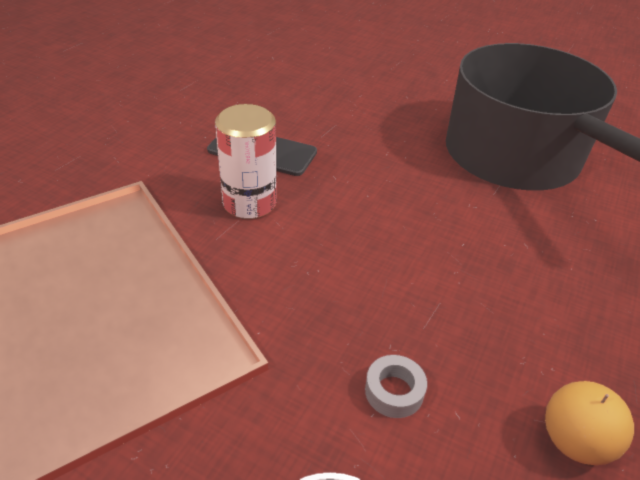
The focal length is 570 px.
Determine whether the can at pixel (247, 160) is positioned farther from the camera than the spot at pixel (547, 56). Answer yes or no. no
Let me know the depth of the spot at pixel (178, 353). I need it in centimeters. 53.8 cm
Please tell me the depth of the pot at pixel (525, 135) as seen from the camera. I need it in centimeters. 70.2 cm
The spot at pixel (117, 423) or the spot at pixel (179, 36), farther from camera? the spot at pixel (179, 36)
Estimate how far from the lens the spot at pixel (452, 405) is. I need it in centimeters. 51.4 cm
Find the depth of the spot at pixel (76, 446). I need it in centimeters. 46.7 cm
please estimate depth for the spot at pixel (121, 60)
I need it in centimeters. 97.9 cm
